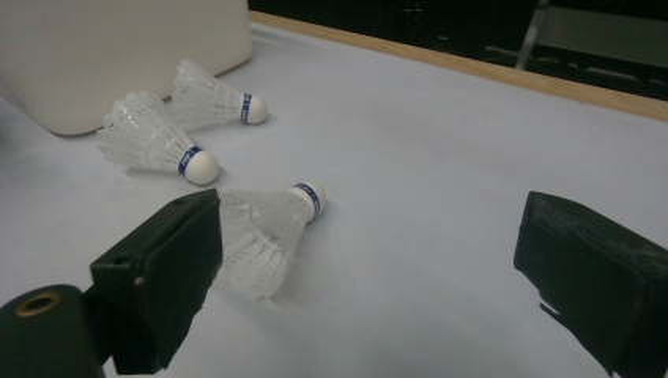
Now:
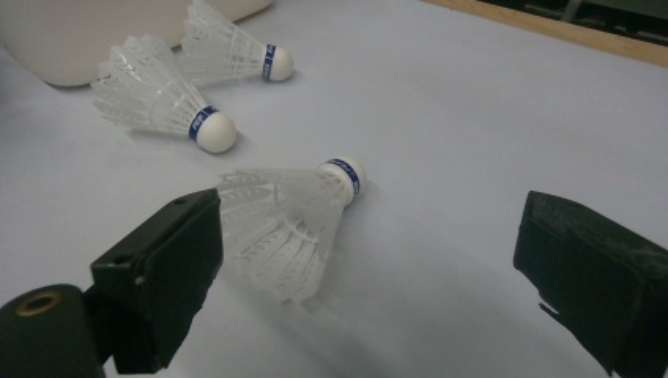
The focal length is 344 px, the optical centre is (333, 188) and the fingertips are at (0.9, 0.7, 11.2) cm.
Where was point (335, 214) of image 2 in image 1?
[298, 226]
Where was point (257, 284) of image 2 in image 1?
[237, 286]
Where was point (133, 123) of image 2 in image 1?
[131, 162]
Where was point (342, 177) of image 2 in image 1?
[304, 197]
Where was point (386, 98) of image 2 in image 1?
[347, 134]
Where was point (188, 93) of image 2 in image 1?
[177, 136]
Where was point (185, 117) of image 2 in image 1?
[175, 156]
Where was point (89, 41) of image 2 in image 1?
[92, 97]
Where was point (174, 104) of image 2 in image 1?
[166, 145]
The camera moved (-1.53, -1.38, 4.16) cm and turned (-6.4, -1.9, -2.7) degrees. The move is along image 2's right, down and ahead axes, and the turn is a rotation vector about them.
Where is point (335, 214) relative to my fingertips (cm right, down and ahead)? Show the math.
In image 1: (298, 226)
Lens distortion: small
Without the rotation = (298, 226) rotated by (6.4, 1.9, 2.7) degrees = (309, 186)
Disparity in y = 186 − 214 = -28 px
Pixels from centre = 186 − 188 = -2 px
Depth = (focal length × move down − pixels from centre × move ahead) / disparity = (344 × (-1.38) − (-2) × 4.16) / (-28) = (-474.72 − (-8.32)) / (-28) = -466.4 / (-28) = 16.7 cm
Right of the camera = (x − centre x) × depth / focal length = (335 − 333) × 16.7 / 344 = 0.1 cm
Down from the camera = (y − centre y) × depth / focal length = (214 − 188) × 16.7 / 344 = 1.3 cm
Offset = (right, down, depth) − fingertips = (0.1, 1.3, 16.7) − (0.9, 0.7, 11.2) = (-0.8, 0.6, 5.5) cm
Between the fingers? no
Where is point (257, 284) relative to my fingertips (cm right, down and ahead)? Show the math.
In image 1: (237, 286)
Lens distortion: small
Without the rotation = (237, 286) rotated by (6.4, 1.9, 2.7) degrees = (248, 241)
Disparity in y = 241 − 284 = -43 px
Pixels from centre = 241 − 188 = 53 px
Depth = (focal length × move down − pixels from centre × move ahead) / disparity = (344 × (-1.38) − 53 × 4.16) / (-43) = (-474.72 − 220.48) / (-43) = -695.2 / (-43) = 16.2 cm
Right of the camera = (x − centre x) × depth / focal length = (257 − 333) × 16.2 / 344 = -3.6 cm
Down from the camera = (y − centre y) × depth / focal length = (284 − 188) × 16.2 / 344 = 4.5 cm
Offset = (right, down, depth) − fingertips = (-3.6, 4.5, 16.2) − (0.9, 0.7, 11.2) = (-4.5, 3.8, 5.0) cm
Between the fingers? no
